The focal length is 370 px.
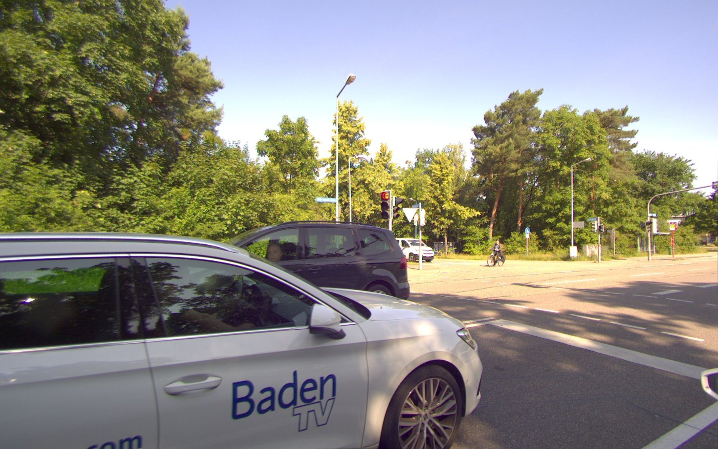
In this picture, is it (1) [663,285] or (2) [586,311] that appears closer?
(2) [586,311]

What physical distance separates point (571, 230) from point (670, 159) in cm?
2976

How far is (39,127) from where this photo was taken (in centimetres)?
1638

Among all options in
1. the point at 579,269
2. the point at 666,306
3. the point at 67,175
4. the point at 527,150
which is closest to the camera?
the point at 666,306

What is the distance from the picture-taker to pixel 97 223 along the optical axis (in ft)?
48.5

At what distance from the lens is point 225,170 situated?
15987 millimetres

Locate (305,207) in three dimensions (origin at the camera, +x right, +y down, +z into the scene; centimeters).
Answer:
(-389, -128, 2559)

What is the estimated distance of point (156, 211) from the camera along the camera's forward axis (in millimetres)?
15138

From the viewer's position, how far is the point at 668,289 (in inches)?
401

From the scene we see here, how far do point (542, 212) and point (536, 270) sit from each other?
77.3ft

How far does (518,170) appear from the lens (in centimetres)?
3867

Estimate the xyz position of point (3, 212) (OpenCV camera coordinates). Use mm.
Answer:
(-11531, -454, 11864)

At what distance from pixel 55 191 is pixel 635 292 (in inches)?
790

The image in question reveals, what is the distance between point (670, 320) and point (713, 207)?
216 feet

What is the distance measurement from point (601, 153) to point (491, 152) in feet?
35.5

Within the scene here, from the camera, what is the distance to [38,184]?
12.8 m

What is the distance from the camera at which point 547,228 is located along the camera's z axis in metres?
36.5

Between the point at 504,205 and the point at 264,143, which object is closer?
the point at 264,143

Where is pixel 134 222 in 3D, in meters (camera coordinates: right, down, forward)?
(-9.65, -0.20, 15.66)

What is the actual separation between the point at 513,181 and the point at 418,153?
18.5 m

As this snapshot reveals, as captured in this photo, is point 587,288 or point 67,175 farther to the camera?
point 67,175

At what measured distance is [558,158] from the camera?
3799cm

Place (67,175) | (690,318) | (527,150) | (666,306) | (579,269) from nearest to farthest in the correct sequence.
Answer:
(690,318), (666,306), (67,175), (579,269), (527,150)
